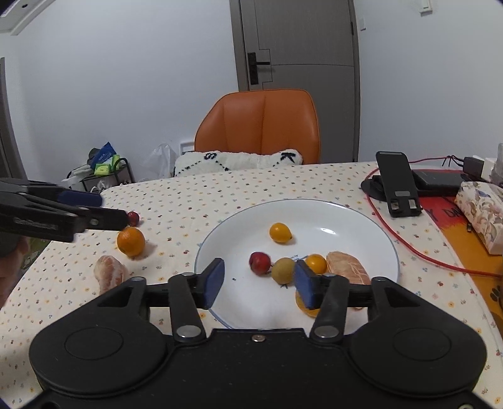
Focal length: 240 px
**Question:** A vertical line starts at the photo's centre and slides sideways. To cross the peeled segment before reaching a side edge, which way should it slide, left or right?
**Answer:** right

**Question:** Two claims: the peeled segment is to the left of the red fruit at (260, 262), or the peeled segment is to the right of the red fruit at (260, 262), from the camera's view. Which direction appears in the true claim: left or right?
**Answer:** right

